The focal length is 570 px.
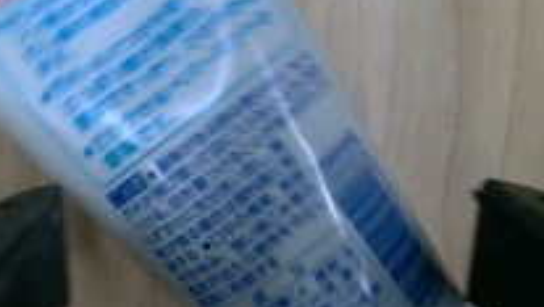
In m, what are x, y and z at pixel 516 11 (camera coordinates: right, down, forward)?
(0.051, -0.030, 0.126)

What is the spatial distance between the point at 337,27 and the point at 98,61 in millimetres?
52

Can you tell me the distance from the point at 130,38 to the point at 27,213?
2.9cm

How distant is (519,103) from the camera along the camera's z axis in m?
0.131

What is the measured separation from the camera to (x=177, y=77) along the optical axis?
83 millimetres

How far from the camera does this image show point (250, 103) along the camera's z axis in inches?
2.85

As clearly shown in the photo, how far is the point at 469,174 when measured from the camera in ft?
0.431

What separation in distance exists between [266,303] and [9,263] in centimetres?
3.8

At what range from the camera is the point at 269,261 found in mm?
79

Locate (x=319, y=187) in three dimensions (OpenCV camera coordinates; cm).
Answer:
(0.6, 0.4, 7.5)

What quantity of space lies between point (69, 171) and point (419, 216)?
0.083 meters

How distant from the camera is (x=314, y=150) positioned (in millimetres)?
74

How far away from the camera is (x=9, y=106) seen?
7.0cm

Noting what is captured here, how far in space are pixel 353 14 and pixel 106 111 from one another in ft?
0.185

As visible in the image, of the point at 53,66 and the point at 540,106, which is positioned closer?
the point at 53,66

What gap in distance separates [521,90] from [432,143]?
0.023 meters

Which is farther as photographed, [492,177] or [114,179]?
[492,177]

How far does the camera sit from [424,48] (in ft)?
0.399

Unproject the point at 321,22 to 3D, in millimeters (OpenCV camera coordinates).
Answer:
(10, -26, 114)

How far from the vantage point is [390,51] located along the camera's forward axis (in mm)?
119
